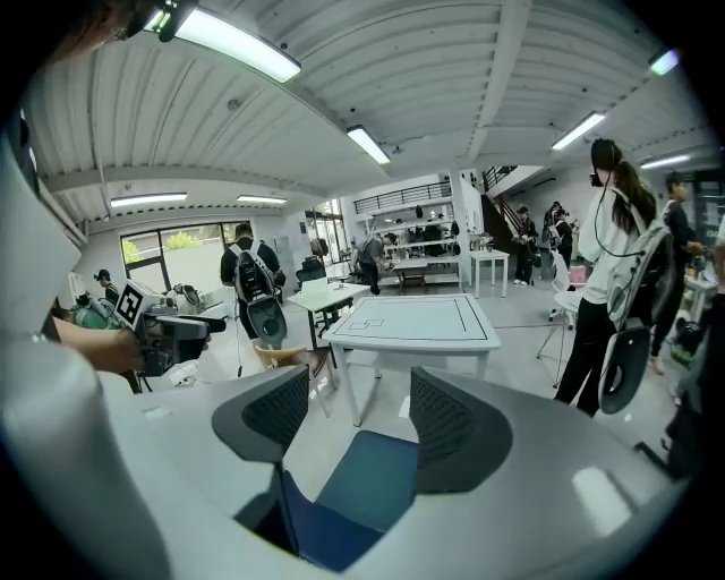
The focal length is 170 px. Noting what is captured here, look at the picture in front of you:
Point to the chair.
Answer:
(356, 486)

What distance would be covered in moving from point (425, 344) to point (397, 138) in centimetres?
310.4

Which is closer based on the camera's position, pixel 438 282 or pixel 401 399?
pixel 401 399

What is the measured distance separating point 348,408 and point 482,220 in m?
5.879

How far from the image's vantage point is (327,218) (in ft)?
17.239

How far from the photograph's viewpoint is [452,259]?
10.680 feet

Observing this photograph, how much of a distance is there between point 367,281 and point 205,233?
14.282 ft

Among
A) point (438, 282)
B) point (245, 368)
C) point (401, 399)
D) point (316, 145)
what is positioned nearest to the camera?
point (401, 399)

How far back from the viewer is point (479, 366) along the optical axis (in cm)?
60.8

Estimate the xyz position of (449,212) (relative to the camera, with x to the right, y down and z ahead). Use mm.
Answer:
(1972, -1706, 3447)

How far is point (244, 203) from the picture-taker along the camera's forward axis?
3.652 m

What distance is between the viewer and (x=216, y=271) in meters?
3.906

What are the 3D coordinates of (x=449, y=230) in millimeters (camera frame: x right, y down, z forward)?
(1844, -1213, 3294)

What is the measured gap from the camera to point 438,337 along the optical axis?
0.680 meters

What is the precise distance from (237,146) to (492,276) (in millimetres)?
4811

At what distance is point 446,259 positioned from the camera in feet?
10.927

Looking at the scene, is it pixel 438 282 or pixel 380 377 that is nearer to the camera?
pixel 380 377

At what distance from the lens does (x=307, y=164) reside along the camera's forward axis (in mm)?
2709
